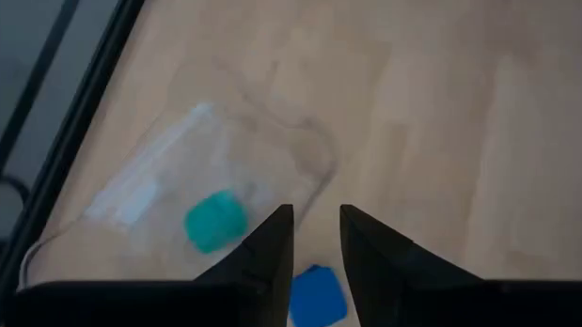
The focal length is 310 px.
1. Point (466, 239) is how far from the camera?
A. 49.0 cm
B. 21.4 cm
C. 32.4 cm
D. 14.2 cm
C
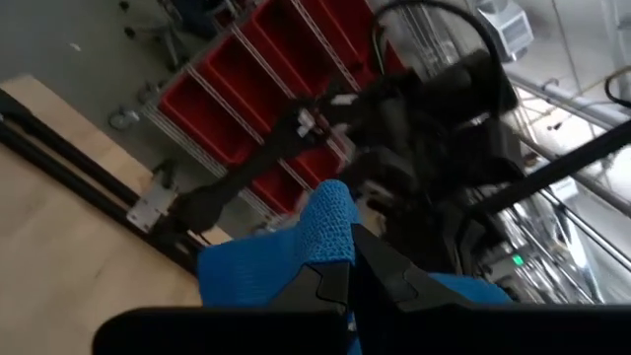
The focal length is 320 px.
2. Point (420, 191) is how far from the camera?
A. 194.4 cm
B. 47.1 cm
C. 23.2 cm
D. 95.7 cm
C
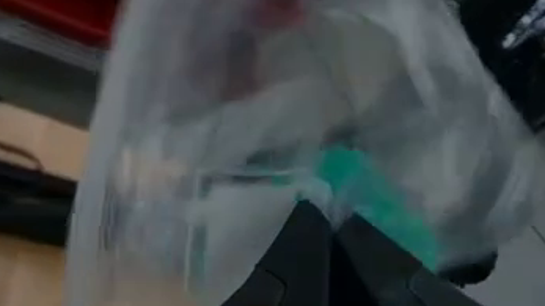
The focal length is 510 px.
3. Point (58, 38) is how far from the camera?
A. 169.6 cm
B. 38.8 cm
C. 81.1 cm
A
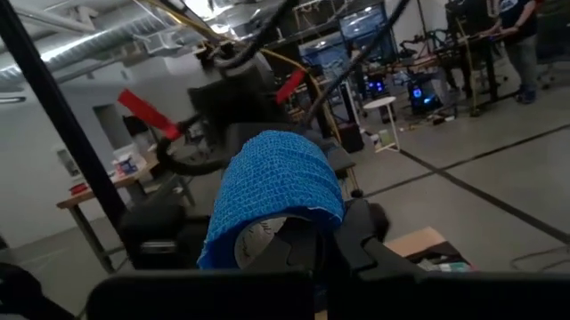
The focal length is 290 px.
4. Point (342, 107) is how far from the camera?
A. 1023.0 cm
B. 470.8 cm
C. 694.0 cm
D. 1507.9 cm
B
